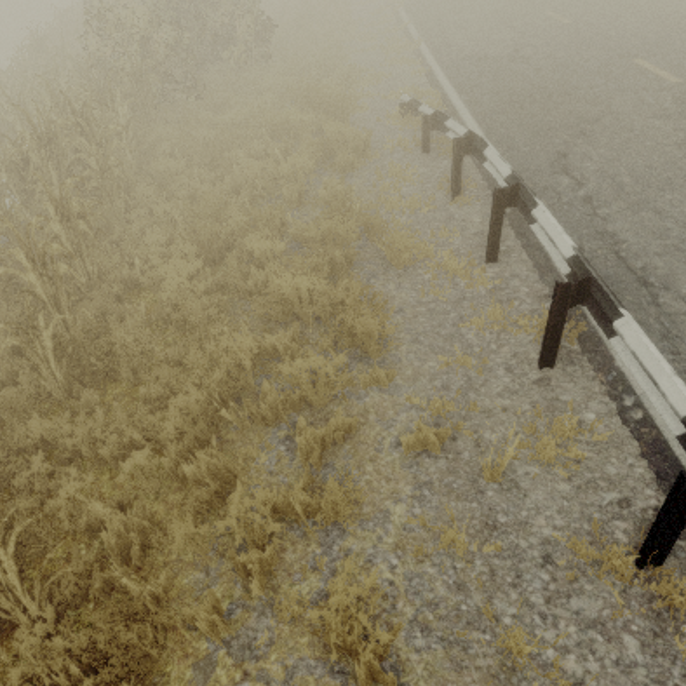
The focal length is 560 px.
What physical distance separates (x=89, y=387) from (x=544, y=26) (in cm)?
1529

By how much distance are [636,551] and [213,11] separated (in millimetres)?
16463

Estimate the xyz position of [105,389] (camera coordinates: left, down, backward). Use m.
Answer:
(2.69, 0.52, -5.93)

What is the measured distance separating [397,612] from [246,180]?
784 cm

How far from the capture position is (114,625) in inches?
134

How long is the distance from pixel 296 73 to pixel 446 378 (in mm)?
11129

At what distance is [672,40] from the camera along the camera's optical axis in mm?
13368

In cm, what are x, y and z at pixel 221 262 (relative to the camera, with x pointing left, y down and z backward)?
(182, -119, -805)

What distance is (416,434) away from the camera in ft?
15.8

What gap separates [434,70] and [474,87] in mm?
2006

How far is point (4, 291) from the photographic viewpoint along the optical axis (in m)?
6.54

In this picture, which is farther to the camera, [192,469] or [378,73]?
[378,73]

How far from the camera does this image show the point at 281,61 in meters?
16.4

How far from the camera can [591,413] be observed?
5177 millimetres

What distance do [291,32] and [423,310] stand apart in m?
16.8

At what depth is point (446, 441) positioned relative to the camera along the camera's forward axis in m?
5.00

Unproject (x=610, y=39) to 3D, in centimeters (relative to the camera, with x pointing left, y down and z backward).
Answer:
(-594, -693, -1398)

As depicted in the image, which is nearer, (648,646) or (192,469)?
(648,646)

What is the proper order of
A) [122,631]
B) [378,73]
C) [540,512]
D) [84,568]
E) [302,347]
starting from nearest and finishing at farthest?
[122,631]
[84,568]
[540,512]
[302,347]
[378,73]

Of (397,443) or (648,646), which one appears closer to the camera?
(648,646)

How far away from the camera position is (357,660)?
3.48 m

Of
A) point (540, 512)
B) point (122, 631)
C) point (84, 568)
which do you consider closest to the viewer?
point (122, 631)

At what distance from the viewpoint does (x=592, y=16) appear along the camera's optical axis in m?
16.0
